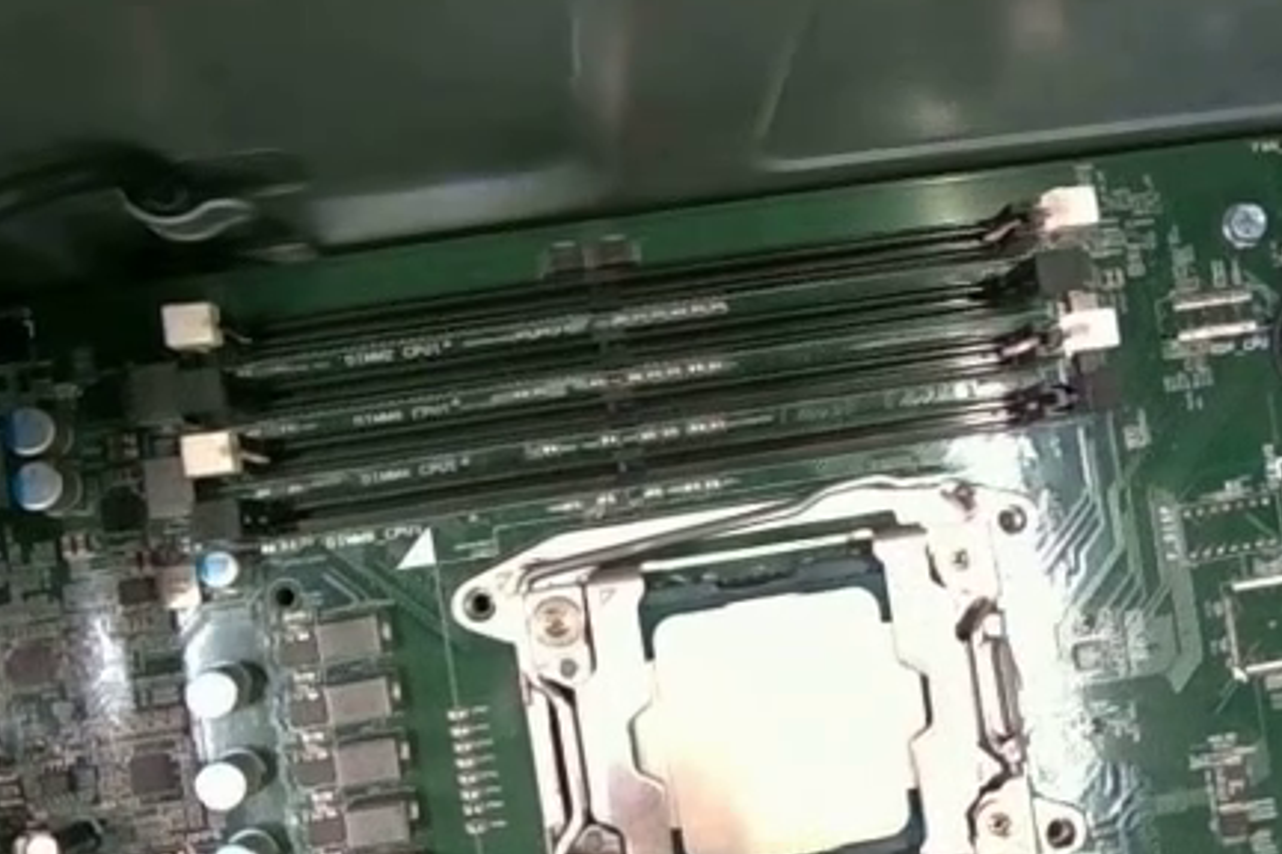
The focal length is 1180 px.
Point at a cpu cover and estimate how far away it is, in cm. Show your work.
Location: (595, 769)
Opposite edges: (536, 762), (1022, 679)
Apparent span = √((1022 − 536)² + (762 − 679)²) = 493 px
Physical span ≈ 8.4 cm
Distance = focal length × physical span ÷ apparent span = 1180 × 8.4 ÷ 493 = 20.1 cm
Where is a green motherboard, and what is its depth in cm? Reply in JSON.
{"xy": [1274, 710], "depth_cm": 21.1}
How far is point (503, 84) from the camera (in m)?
0.16
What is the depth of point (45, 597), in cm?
19.5
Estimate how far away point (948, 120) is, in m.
0.19
